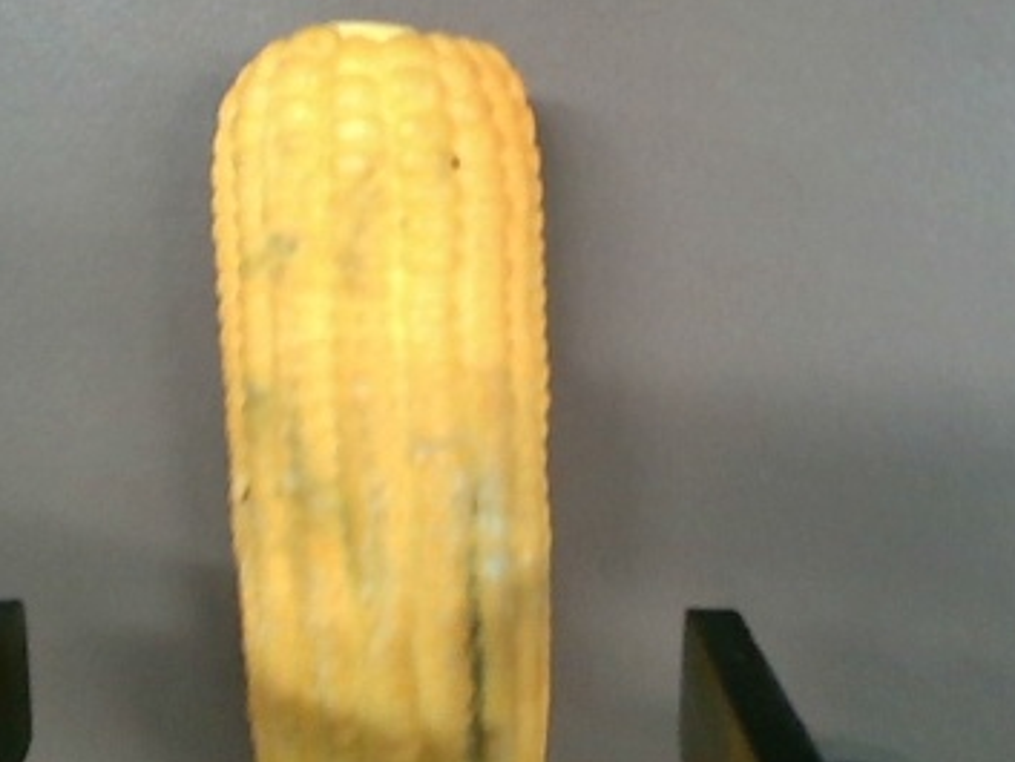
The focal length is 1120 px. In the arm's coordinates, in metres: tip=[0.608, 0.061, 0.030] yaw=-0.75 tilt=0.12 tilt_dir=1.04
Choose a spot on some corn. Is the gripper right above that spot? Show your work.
Corn: pixel (378, 159)
Going straight down, the gripper lands at: (365, 633)
Gap right in the image ~ 0.004 m
Gap up in the image ~ 0.069 m
Image right, in the arm's axes = (cos(yaw), sin(yaw)) = (cos(-0.75), sin(-0.75)) = (0.732, -0.682)
Image up, in the arm's axes = (-sin(yaw), cos(yaw)) = (0.682, 0.732)
Move = gap right * image right + gap up * image up = 0.004 * (0.732, -0.682) + 0.069 * (0.682, 0.732) = (0.050, 0.048) m
New position = tip + move = (0.608, 0.061) + (0.050, 0.048) = (0.658, 0.109) m
Length of the move = sqrt(0.050**2 + 0.048**2) = 0.069 m
Lined up (within 0.02 m)? 0.069 >= 0.02, so no
